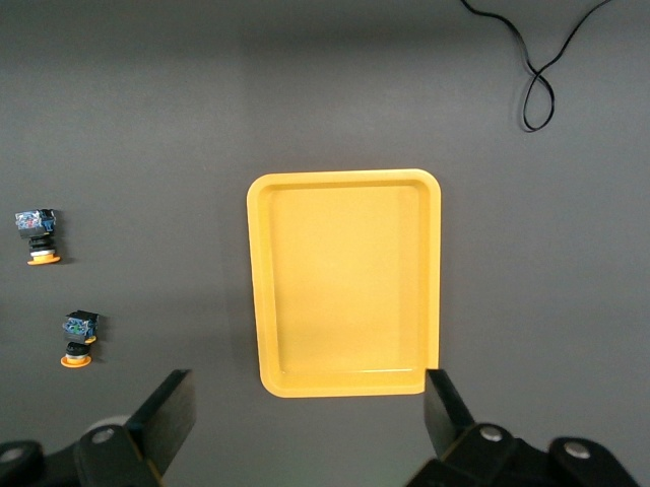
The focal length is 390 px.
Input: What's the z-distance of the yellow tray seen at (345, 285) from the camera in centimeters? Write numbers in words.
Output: Fifty-eight centimetres
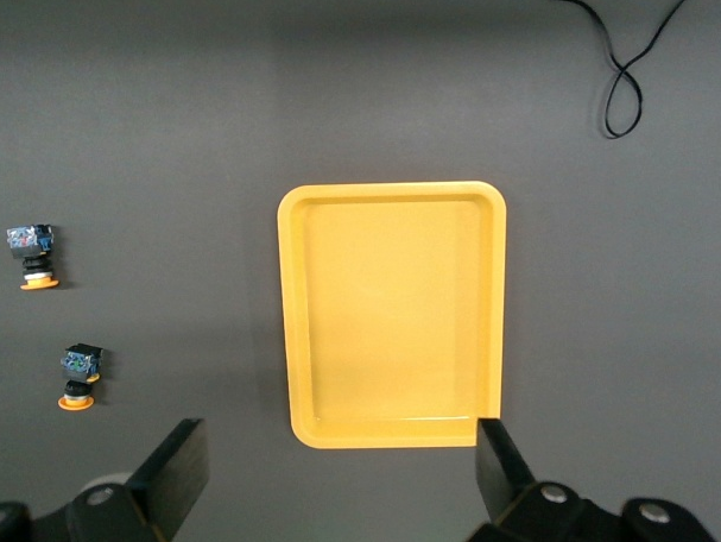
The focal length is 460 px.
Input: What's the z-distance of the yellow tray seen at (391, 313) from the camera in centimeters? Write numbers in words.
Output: Fifty-eight centimetres
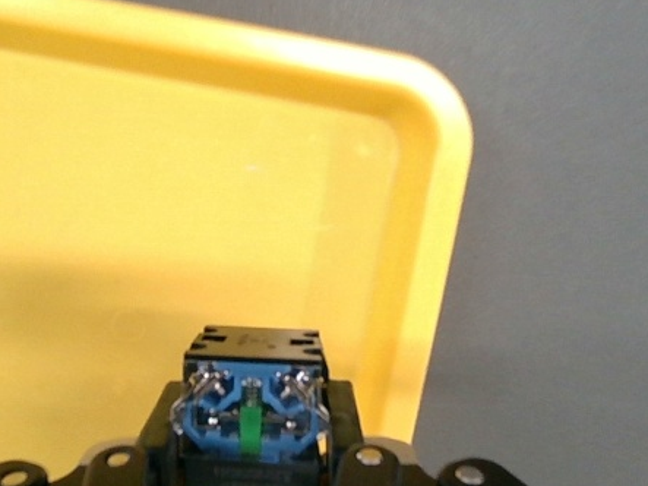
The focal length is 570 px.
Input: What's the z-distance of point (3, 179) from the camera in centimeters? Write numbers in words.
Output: Twenty-four centimetres
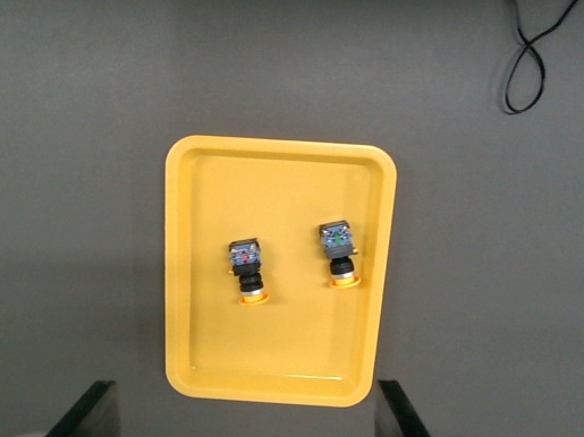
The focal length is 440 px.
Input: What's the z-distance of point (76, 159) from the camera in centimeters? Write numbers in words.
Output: Fifty-three centimetres
